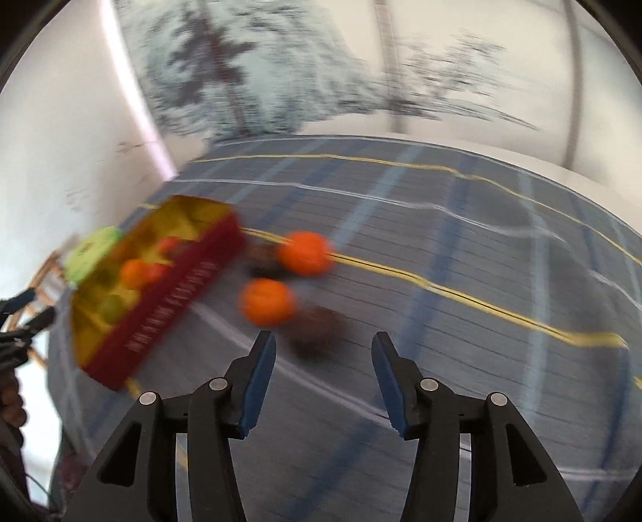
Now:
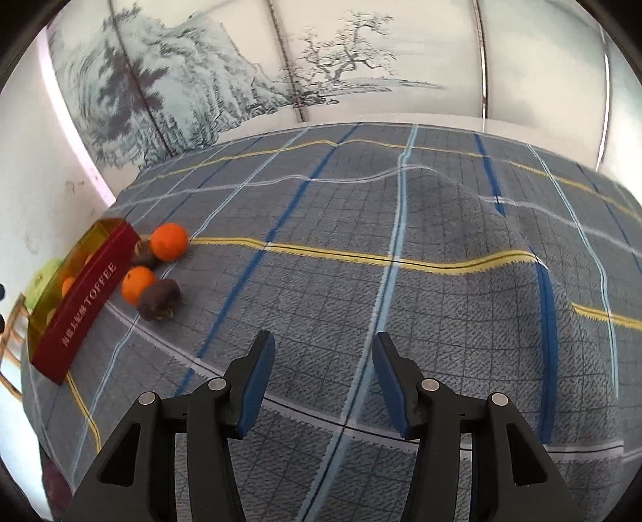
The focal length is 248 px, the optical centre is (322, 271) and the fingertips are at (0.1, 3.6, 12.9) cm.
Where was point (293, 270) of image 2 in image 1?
[467, 321]
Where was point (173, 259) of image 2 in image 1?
[312, 275]
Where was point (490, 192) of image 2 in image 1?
[590, 265]
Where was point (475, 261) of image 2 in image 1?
[588, 335]
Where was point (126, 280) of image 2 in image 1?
[253, 294]
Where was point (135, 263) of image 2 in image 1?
[254, 268]
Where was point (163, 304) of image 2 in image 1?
[325, 341]
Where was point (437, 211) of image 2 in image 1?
[564, 282]
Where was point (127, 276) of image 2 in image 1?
[252, 288]
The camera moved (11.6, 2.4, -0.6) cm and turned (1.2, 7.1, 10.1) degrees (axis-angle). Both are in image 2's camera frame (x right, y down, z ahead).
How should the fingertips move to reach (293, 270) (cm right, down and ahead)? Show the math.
Match in image 1: (467, 321)
Lens distortion: too large to triangulate
Depth by eye ≈ 17.9 cm
Right of the camera = (x − centre x) × depth / focal length = (293 − 322) × 17.9 / 248 = -2.1 cm
Down from the camera = (y − centre y) × depth / focal length = (270 − 271) × 17.9 / 248 = -0.1 cm
Offset = (right, down, depth) − fingertips = (-2.1, -0.1, 17.9) − (0.1, 3.6, 12.9) = (-2.2, -3.7, 5.0) cm
Between the fingers? no
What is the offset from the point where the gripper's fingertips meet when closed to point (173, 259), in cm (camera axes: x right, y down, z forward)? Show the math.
Match in image 1: (312, 275)
Lens distortion: too large to triangulate
Depth by eye ≈ 21.6 cm
Right of the camera ≈ -14.9 cm
Down from the camera ≈ -1.3 cm
Offset = (right, down, depth) − fingertips = (-14.9, -1.3, 21.6) − (0.1, 3.6, 12.9) = (-15.0, -4.9, 8.7) cm
Between the fingers? no
